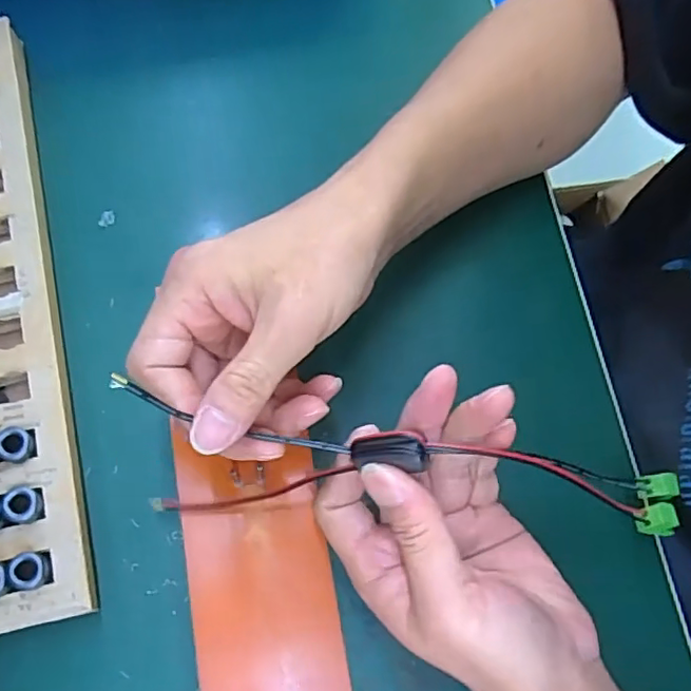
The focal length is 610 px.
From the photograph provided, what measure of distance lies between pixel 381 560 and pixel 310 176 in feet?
0.85

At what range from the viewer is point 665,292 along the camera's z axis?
1.293ft

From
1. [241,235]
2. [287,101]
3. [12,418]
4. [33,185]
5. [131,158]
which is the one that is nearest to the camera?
[241,235]

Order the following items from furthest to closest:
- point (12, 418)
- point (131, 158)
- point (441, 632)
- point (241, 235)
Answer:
point (131, 158)
point (12, 418)
point (241, 235)
point (441, 632)

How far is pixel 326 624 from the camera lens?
0.950 ft

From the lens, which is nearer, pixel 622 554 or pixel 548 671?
pixel 548 671

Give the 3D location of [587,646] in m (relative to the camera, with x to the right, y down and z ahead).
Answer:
(0.104, 0.131, 0.261)

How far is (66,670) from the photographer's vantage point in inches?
10.65

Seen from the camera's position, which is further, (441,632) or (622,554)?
(622,554)

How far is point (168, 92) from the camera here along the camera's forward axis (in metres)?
0.42

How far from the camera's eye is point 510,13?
14.37 inches

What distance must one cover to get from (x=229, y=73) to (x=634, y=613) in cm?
39.8

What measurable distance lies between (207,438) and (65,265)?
169mm

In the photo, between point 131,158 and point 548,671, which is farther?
point 131,158

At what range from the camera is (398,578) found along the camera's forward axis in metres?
0.26

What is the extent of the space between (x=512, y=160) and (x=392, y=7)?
159 mm

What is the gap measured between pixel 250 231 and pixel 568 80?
0.21m

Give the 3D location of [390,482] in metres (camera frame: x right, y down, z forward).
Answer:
(0.017, 0.057, 0.246)

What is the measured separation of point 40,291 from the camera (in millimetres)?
319

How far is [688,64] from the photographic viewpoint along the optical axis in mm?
354

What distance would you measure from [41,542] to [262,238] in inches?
7.01

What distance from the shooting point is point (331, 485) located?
280 millimetres

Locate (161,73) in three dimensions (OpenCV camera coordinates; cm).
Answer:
(-12.2, -17.3, 41.9)
